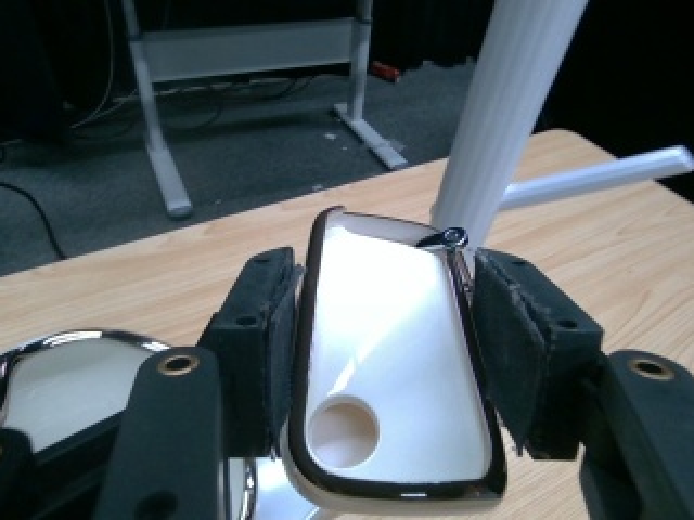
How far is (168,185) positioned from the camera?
1.44m

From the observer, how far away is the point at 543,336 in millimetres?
72

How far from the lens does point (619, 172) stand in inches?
5.03

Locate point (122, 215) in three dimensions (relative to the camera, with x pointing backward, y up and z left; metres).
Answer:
(-1.391, 0.133, 0.671)

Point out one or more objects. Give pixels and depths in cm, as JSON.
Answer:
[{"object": "thin side peg", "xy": [606, 180], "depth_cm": 13.0}, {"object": "upright post", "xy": [517, 98], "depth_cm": 12.1}]

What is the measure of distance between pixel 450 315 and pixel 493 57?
0.236ft

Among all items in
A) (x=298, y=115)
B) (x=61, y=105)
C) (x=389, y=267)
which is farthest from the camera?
(x=298, y=115)

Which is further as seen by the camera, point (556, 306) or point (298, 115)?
point (298, 115)

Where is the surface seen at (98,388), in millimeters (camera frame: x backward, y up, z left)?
(-219, -61, 117)

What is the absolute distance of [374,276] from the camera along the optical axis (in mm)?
91

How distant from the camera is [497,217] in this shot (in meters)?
0.45

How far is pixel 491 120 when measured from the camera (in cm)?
12.6

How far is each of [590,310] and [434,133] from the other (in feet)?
5.30

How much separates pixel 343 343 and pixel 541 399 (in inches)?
1.28

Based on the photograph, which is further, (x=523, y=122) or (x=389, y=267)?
(x=523, y=122)

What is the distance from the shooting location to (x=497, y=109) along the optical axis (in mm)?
124

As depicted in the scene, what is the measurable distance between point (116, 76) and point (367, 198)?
5.502 ft

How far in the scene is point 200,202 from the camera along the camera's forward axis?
4.764 feet
